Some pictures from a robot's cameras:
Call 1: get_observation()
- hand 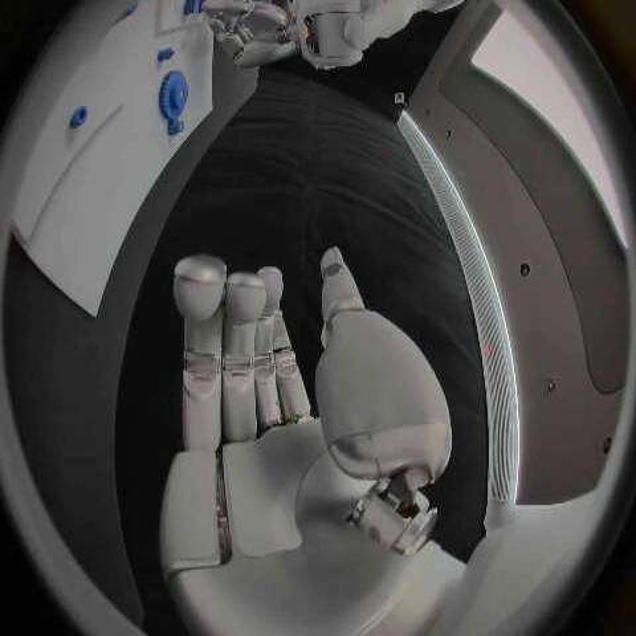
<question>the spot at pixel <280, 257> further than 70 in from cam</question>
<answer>No</answer>
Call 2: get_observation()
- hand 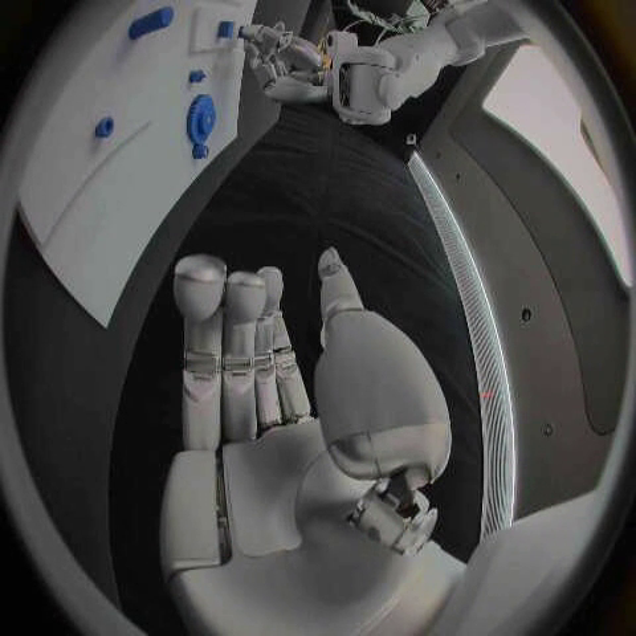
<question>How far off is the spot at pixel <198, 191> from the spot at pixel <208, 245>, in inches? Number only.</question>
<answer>21.2</answer>
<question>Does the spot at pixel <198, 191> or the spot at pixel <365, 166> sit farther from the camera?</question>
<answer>spot at pixel <365, 166></answer>
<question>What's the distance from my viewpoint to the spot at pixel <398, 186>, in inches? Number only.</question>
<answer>58.6</answer>
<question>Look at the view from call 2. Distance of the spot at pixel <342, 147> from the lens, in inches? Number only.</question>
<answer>53.7</answer>
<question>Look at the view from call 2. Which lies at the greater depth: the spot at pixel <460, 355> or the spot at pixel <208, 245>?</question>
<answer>spot at pixel <460, 355></answer>
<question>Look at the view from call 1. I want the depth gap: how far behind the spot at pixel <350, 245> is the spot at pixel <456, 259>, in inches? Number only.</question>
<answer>12.5</answer>
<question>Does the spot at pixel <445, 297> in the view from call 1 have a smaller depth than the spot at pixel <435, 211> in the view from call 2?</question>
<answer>Yes</answer>
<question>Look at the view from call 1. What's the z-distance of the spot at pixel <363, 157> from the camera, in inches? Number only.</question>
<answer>44.3</answer>
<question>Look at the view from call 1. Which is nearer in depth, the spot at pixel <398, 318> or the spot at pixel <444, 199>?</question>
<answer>spot at pixel <398, 318></answer>
